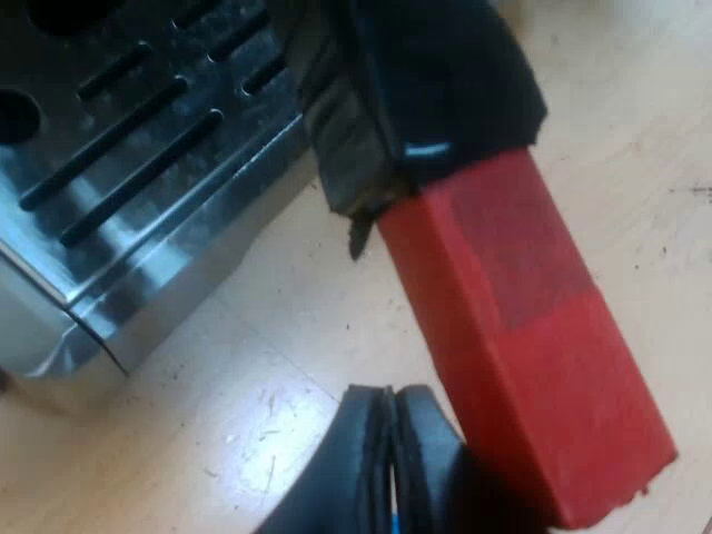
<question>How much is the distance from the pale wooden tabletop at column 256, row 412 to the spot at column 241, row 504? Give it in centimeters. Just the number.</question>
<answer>3.4</answer>
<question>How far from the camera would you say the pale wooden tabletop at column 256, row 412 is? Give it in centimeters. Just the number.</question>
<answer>26.1</answer>
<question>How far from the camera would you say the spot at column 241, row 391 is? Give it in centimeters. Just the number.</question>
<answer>26.1</answer>
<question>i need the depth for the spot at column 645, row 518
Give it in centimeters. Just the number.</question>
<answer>31.2</answer>
